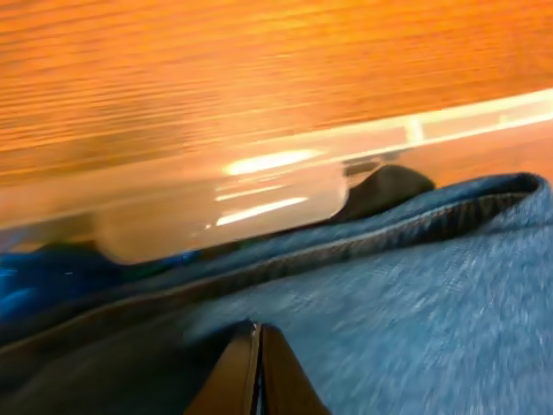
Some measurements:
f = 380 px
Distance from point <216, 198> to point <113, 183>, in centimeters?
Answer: 6.0 centimeters.
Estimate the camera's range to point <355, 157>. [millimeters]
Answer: 250 millimeters.
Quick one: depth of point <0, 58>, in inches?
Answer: 7.8 inches.
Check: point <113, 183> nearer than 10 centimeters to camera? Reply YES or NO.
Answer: NO.
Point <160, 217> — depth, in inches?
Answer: 8.6 inches.
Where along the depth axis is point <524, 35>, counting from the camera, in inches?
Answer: 11.4 inches.
